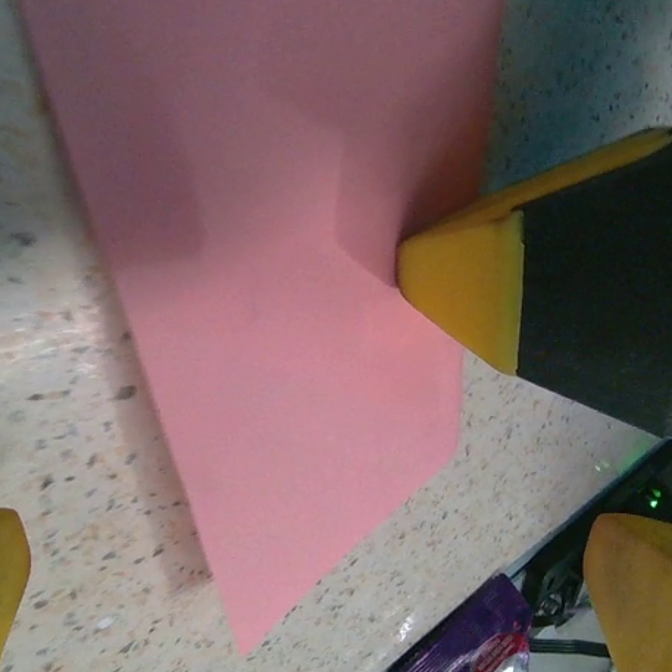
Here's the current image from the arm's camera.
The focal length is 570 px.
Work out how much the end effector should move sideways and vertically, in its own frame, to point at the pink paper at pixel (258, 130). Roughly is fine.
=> 1 centimetre left, 6 centimetres up.
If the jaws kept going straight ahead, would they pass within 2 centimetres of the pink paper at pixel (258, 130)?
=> no
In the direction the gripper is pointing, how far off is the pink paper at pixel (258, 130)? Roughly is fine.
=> 5 centimetres forward.
